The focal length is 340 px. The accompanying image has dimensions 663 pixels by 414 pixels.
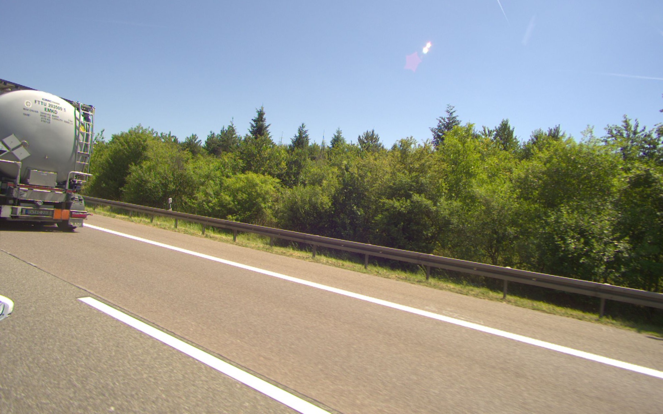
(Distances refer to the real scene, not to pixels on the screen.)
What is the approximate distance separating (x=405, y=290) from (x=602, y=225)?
6334 millimetres

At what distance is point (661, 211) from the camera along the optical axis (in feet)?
34.2

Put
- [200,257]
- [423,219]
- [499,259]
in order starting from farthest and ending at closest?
1. [423,219]
2. [499,259]
3. [200,257]

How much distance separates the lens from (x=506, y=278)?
27.6 feet

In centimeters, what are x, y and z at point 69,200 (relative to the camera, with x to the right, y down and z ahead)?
(-590, -34, 763)

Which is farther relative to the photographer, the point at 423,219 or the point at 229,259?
the point at 423,219

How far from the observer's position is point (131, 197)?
75.6 feet

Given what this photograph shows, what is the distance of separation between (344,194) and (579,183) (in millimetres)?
9275

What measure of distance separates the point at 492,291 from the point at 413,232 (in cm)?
480

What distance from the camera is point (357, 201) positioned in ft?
50.2

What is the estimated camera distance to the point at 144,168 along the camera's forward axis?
2297cm

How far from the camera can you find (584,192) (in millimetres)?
11267

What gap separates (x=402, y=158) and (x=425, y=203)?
2226mm

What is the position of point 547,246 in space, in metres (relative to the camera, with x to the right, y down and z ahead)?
(6.54, 0.87, 10.37)

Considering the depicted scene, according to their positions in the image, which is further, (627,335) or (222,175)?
(222,175)

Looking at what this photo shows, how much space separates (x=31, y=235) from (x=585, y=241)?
15299 mm

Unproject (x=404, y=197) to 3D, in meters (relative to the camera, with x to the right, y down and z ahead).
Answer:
(2.87, -0.72, 13.69)

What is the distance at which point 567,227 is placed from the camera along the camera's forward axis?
1018cm

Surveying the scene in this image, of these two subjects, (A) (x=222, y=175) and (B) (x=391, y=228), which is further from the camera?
(A) (x=222, y=175)

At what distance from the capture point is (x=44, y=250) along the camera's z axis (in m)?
7.54

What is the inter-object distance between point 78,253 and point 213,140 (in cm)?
5844

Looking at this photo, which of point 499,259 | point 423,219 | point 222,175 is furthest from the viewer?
point 222,175

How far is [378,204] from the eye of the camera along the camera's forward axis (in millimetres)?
14356
